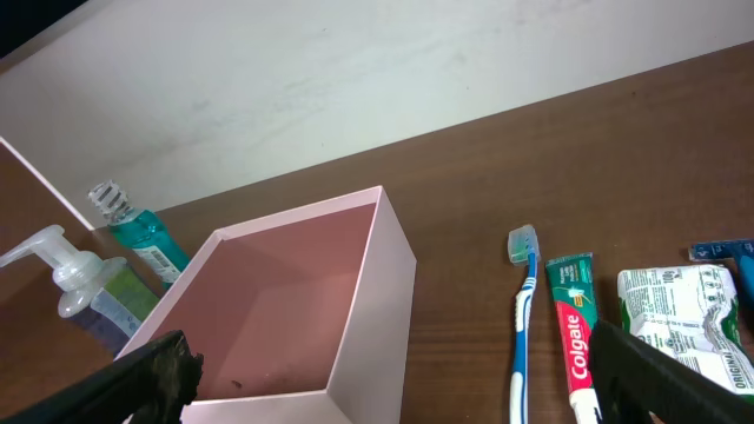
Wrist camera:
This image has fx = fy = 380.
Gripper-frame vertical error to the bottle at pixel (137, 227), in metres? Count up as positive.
-0.120

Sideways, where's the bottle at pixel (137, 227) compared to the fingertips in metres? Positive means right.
-0.263

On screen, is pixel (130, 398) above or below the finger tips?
below

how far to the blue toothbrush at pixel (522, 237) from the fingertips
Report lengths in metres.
0.269

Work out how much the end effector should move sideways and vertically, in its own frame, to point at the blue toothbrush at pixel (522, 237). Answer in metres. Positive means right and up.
(0.127, -0.087)

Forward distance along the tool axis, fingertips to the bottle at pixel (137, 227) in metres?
0.299

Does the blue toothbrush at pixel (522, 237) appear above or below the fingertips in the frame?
above

